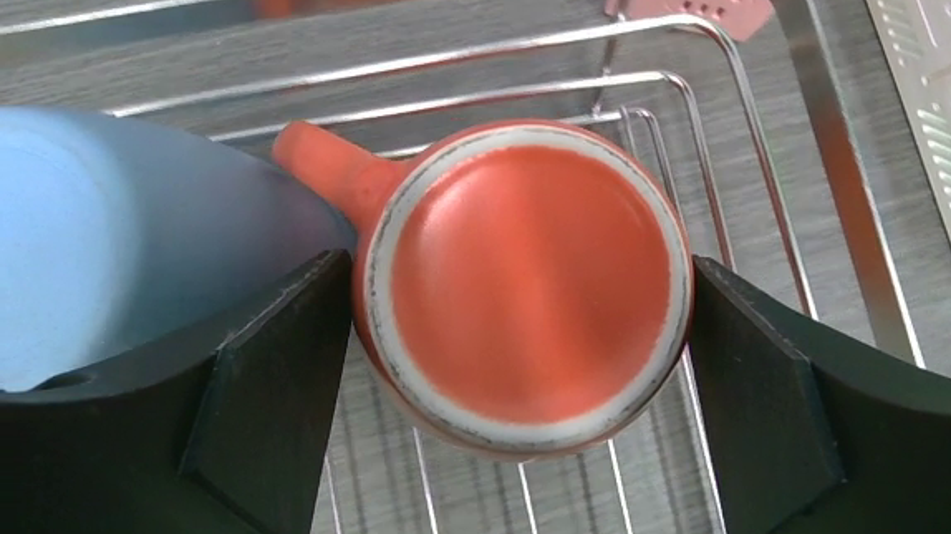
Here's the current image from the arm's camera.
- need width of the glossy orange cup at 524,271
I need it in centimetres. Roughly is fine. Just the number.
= 6
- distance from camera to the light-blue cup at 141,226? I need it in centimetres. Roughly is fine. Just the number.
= 11
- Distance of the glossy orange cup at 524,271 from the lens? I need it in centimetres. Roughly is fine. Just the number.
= 12
